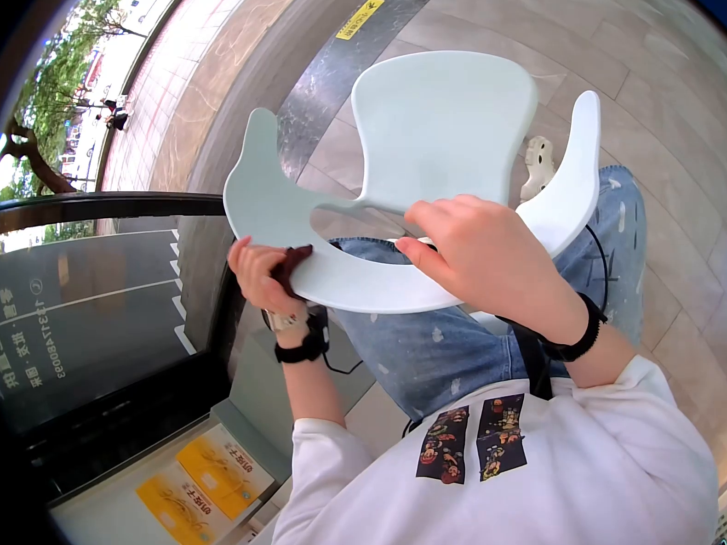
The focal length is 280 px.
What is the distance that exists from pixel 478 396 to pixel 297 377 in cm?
25.9

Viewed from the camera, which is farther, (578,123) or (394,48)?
(394,48)

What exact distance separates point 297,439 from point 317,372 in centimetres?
10.6

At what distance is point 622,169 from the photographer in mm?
352

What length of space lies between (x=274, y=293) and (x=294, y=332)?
9.0cm

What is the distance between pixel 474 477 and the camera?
0.21 m

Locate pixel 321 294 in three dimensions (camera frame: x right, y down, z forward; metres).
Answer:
(-0.040, 0.021, 0.266)

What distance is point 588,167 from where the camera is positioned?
188 mm

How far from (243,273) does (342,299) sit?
0.376 feet

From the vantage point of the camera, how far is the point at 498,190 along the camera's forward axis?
1.476 ft

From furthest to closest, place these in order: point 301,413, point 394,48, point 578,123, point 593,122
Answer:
point 394,48 → point 301,413 → point 578,123 → point 593,122

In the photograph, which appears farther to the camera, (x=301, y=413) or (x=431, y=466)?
(x=301, y=413)

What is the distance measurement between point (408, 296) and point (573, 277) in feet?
1.04

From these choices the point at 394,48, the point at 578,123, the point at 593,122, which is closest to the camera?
the point at 593,122

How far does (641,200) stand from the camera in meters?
0.31

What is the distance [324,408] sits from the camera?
36.6 cm

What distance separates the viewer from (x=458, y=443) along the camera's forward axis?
24.4 centimetres

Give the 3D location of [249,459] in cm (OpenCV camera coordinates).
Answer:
(-48.2, 71.1, 86.1)

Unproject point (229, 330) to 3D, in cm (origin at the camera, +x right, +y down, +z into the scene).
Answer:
(-83.7, 34.5, 158.5)

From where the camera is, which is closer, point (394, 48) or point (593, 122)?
point (593, 122)

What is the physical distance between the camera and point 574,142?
8.80 inches

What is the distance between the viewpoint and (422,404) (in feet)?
1.45

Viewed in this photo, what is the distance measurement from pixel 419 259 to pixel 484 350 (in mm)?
280
